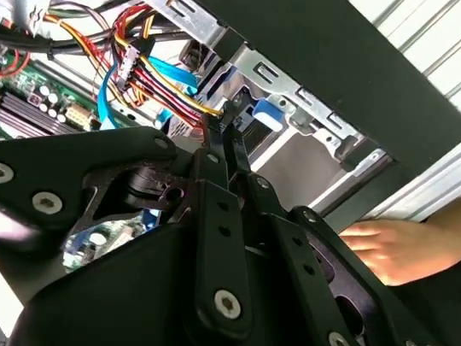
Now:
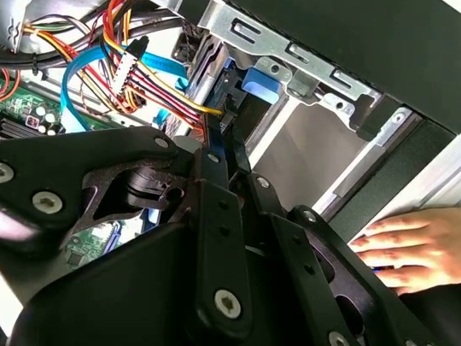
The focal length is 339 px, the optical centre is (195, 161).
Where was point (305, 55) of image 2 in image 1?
[310, 99]
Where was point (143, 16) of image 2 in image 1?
[163, 26]
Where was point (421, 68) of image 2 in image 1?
[398, 122]
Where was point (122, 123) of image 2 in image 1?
[121, 111]
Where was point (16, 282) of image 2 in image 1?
on the gripper
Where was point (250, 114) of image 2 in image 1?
[254, 134]
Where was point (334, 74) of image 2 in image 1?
[330, 117]
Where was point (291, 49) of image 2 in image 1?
[300, 92]
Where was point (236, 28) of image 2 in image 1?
[258, 69]
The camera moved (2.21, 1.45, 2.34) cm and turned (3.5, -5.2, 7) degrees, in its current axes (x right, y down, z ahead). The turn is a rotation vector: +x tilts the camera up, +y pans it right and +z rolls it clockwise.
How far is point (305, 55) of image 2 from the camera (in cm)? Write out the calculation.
In image 1: (310, 99)
Lens distortion: small
Without the rotation = (310, 99) rotated by (-3.5, 5.2, -7) degrees = (336, 103)
Shift in y = 103 − 55 = 48 px
Pixels from centre = 103 − 161 = -58 px
Depth = (focal length × move down − pixels from centre × move ahead) / shift = (339 × 1.45 − (-58) × 2.34) / 48 = (491.55 − (-135.72)) / 48 = 627.27 / 48 = 13.1 cm
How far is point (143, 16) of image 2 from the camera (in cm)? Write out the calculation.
In image 1: (163, 26)
Lens distortion: small
Without the rotation = (163, 26) rotated by (-3.5, 5.2, -7) degrees = (180, 53)
Shift in x = 180 − 143 = 37 px
Pixels from centre = 180 − 195 = -15 px
Depth = (focal length × move right − pixels from centre × move ahead) / shift = (339 × 2.21 − (-15) × 2.34) / 37 = (749.19 − (-35.1)) / 37 = 784.29 / 37 = 21.2 cm
